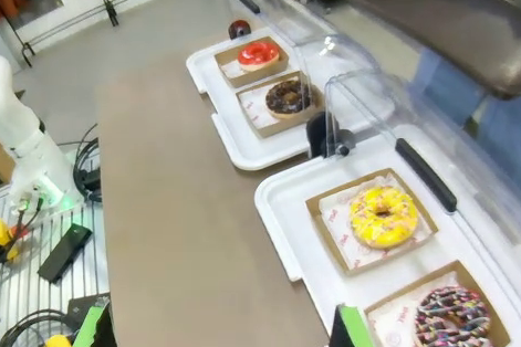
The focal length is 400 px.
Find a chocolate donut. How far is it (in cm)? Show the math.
Pixel: (290, 97)
Edge pixels: (266, 105), (310, 91)
Apparent span = √((310 - 266)² + (105 - 91)²) = 46 px
True span ≈ 8.8 cm
Distance from the camera = focal length · true span / apparent span = 400 · 8.8 / 46 = 76.5 cm
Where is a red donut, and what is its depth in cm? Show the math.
Pixel: (258, 55)
Edge pixels: (238, 56), (279, 56)
Apparent span = 279 - 238 = 41 px
True span ≈ 9.1 cm
Distance from the camera = focal length · true span / apparent span = 400 · 9.1 / 41 = 88.8 cm
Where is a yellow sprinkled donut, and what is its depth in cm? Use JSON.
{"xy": [383, 212], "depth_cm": 50.8}
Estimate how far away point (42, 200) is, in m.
0.962
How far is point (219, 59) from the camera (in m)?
0.907
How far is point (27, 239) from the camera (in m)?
0.959
